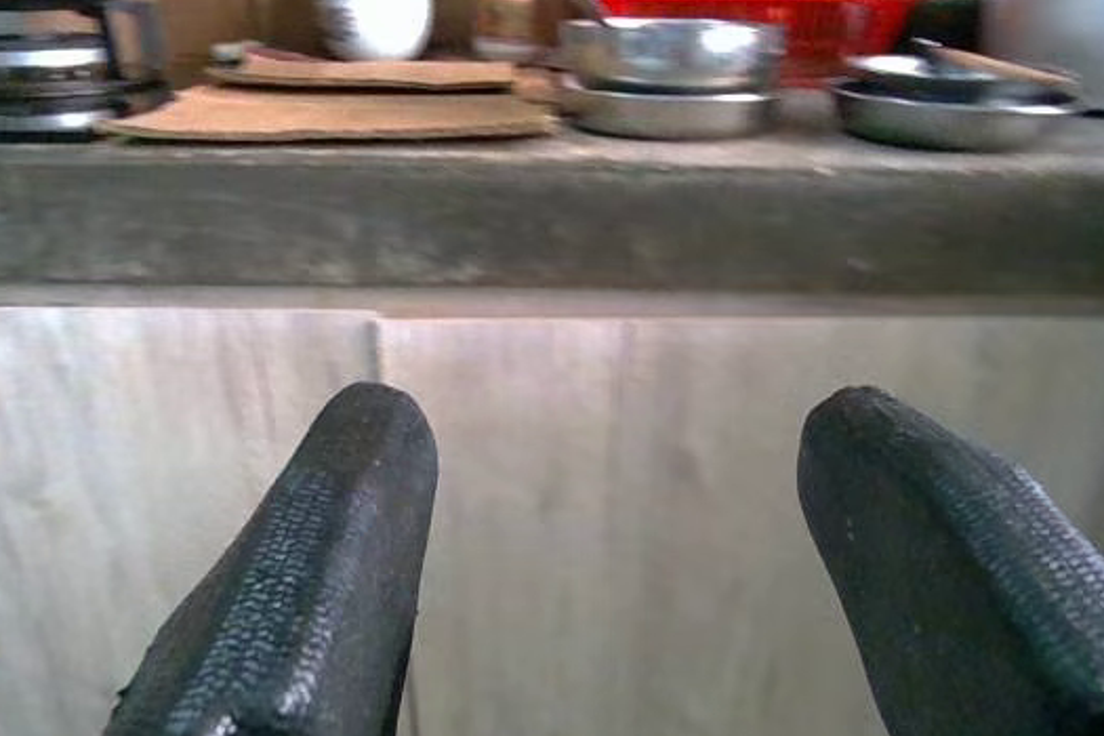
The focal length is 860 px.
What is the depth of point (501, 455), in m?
0.545
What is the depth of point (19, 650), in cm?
63.4
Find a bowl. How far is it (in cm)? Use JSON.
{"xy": [631, 55], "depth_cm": 52.2}
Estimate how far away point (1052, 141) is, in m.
0.552
